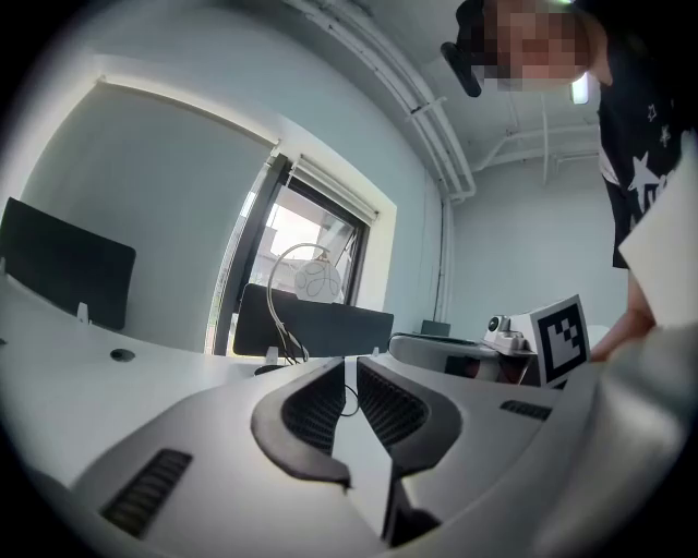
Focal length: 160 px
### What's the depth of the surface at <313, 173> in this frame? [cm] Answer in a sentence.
The camera is 81.7 centimeters from the surface at <313, 173>.

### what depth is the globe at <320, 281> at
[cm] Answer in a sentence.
The globe at <320, 281> sits about 40.0 centimeters away.

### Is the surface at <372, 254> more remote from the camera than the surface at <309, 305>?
Yes

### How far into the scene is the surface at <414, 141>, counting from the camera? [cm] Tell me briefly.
Somewhere near 134.6 centimeters.

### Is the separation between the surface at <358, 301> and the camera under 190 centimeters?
Yes

